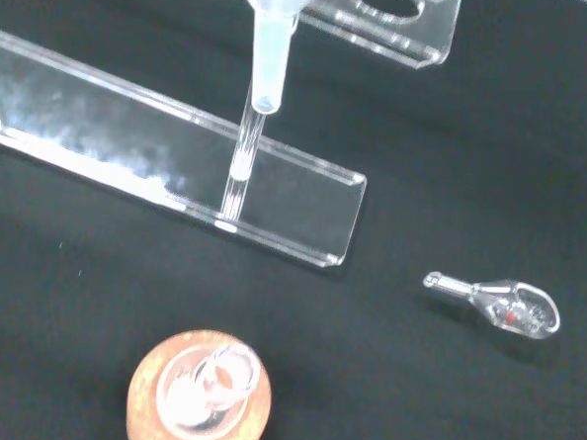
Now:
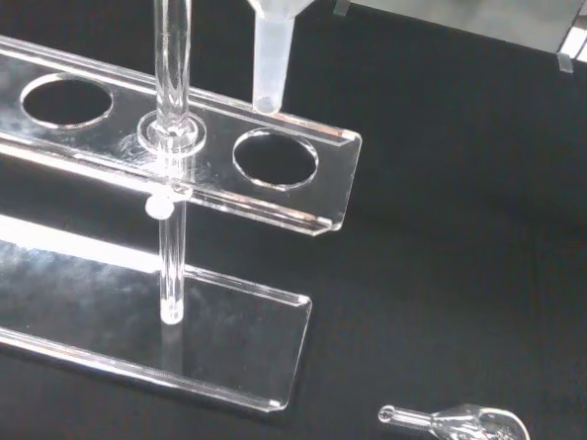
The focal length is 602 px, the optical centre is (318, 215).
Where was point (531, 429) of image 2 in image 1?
[559, 313]
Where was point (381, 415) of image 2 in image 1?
[427, 280]
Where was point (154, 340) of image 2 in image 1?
[222, 191]
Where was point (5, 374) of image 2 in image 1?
[87, 197]
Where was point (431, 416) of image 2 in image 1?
[473, 285]
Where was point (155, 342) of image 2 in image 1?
[223, 193]
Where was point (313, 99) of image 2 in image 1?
hidden
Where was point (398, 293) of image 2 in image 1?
[445, 186]
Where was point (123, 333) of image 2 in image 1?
[194, 181]
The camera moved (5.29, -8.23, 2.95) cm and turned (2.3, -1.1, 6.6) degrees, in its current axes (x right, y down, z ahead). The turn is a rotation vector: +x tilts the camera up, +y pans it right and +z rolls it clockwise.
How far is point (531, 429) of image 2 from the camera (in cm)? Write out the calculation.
Match in image 1: (559, 313)
Lens distortion: small
With the camera's turn undone = (559, 313) rotated by (-2.3, 1.1, -6.6) degrees = (585, 309)
Shift in y = 309 - 429 = -120 px
Pixels from centre = 309 - 215 = 94 px
Depth = (focal length · move down - pixels from centre · move ahead) / shift = (602 · (-8.23) - 94 · 2.95) / (-120) = (-4954.46 - 277.3) / (-120) = -5231.76 / (-120) = 43.6 cm
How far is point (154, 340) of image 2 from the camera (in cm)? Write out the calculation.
Match in image 1: (222, 191)
Lens distortion: small
With the camera's turn undone = (222, 191) rotated by (-2.3, 1.1, -6.6) degrees = (233, 226)
Shift in y = 226 - 340 = -114 px
Pixels from centre = 226 - 215 = 11 px
Depth = (focal length · move down - pixels from centre · move ahead) / shift = (602 · (-8.23) - 11 · 2.95) / (-114) = (-4954.46 - 32.45) / (-114) = -4986.91 / (-114) = 43.7 cm
